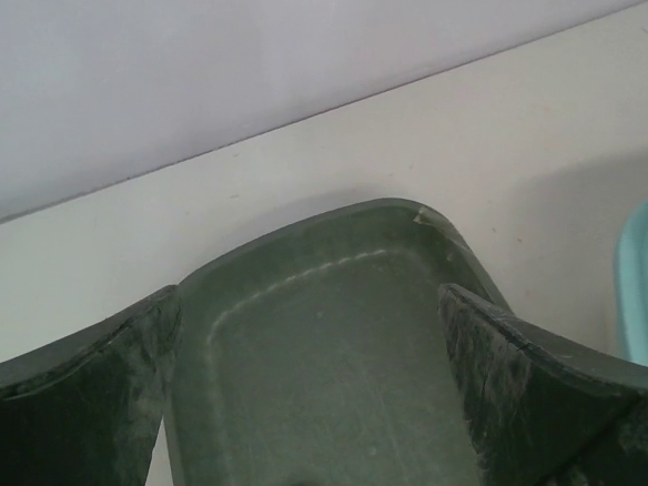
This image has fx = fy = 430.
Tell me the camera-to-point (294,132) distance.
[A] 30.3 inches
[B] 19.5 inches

[B]

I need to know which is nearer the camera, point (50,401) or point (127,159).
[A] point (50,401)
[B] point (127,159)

[A]

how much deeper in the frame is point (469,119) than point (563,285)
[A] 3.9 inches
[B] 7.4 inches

[A]

